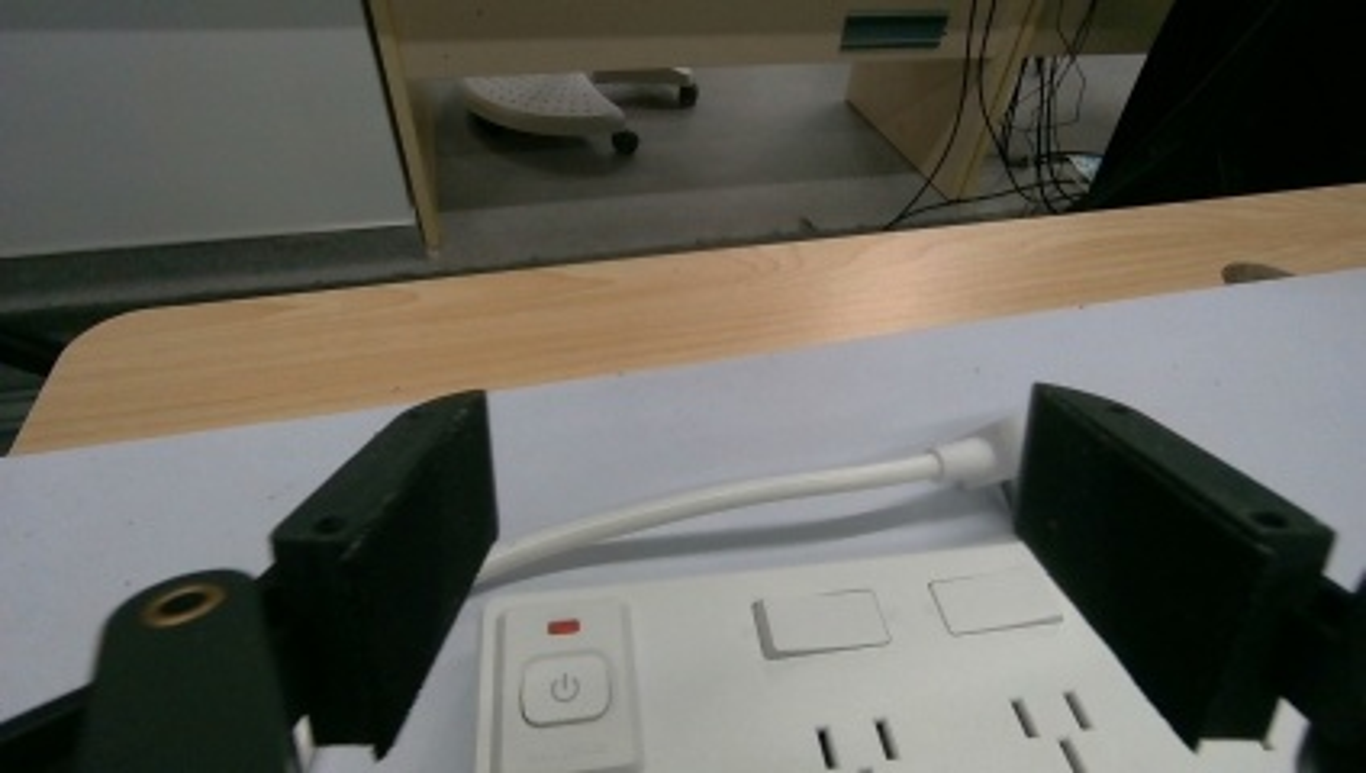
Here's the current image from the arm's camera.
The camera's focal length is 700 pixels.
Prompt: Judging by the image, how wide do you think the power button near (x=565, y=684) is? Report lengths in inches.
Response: 0.7 inches

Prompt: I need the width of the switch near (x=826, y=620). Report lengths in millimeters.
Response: 12 millimeters

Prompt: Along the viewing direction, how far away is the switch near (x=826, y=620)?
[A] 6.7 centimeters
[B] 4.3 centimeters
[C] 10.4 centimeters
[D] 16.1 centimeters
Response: D

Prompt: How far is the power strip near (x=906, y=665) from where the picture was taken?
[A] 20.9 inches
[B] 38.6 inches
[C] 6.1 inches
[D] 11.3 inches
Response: C

